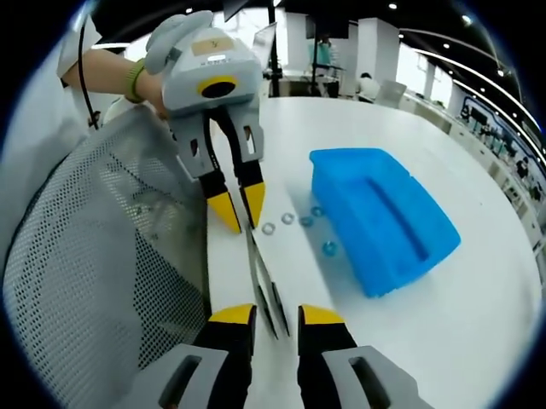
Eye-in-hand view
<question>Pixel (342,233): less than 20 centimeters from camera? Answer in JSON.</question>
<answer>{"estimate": true}</answer>
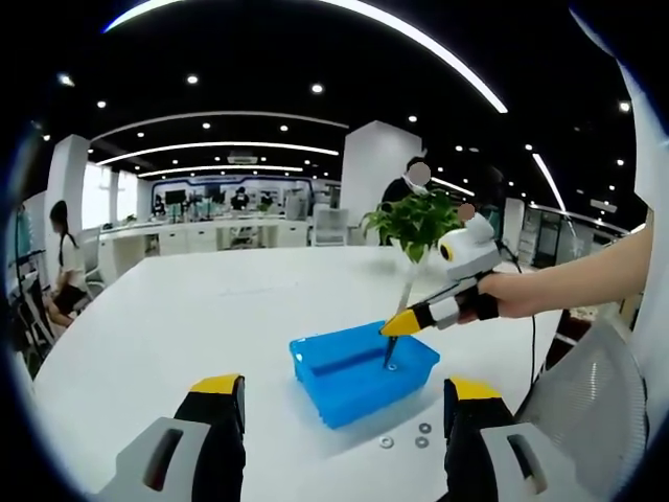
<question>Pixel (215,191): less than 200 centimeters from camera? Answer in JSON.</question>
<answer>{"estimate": false}</answer>
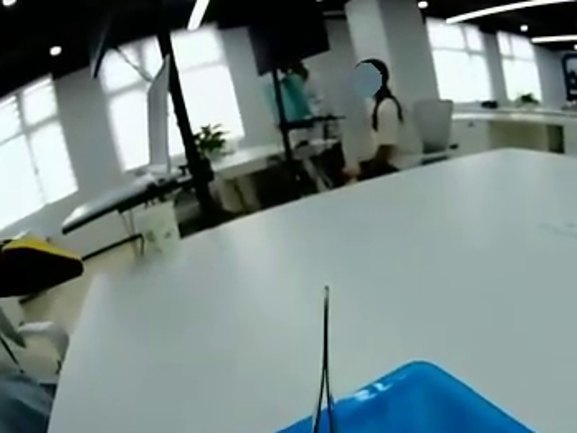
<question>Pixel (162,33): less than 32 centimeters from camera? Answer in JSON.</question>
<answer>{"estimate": false}</answer>
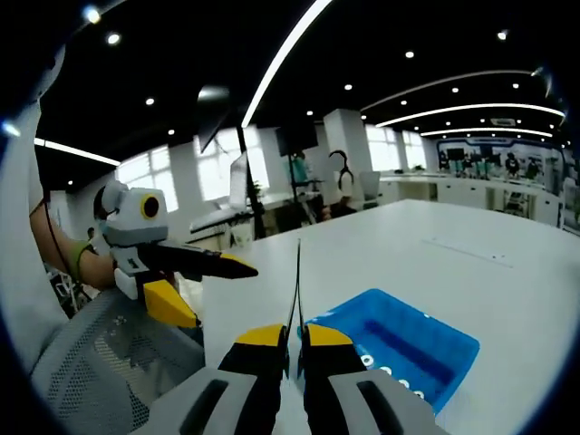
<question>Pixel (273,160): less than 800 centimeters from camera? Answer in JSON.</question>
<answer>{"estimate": true}</answer>
